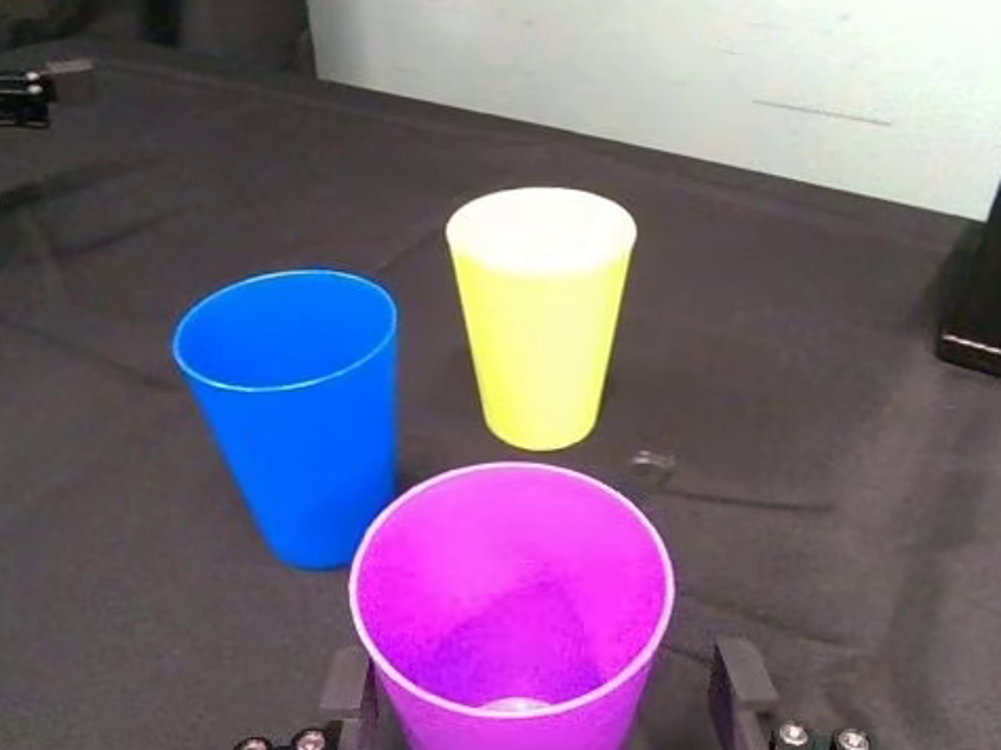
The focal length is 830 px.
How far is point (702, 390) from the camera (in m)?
0.340
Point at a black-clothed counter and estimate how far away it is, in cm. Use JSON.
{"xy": [62, 584], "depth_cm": 27.1}
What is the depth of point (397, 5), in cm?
94.6
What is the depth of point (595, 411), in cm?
31.7
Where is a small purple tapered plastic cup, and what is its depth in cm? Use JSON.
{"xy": [513, 614], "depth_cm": 21.3}
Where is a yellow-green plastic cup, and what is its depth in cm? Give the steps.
Location: (538, 317)
Edge pixels: (464, 320), (618, 320)
Size in the image = 618 − 464 = 154 px
True size ≈ 5.3 cm
Distance = focal length × true size ÷ size in the image = 830 × 5.3 ÷ 154 = 28.6 cm
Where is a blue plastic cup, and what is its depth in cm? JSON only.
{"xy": [289, 413], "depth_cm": 21.9}
